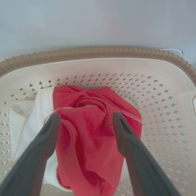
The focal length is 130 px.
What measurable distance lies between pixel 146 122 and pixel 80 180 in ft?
0.680

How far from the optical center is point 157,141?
0.873 ft

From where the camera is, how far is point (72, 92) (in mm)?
205

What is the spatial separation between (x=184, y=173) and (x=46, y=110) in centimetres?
24.3

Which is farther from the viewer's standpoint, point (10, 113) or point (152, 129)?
point (152, 129)

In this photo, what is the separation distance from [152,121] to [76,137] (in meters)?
0.199

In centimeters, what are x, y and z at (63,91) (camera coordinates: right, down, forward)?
(-5.3, -1.1, 20.5)

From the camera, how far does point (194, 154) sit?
0.691ft

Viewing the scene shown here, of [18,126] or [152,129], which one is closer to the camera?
[18,126]

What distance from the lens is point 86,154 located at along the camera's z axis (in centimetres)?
12.6

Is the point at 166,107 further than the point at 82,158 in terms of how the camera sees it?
Yes

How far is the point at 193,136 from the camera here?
0.216 meters

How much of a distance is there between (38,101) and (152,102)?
0.698 feet

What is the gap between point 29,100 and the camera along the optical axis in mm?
203

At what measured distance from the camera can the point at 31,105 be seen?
206 mm

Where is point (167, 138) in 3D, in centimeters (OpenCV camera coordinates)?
(12.9, 7.5, 25.0)

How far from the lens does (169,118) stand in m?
0.249
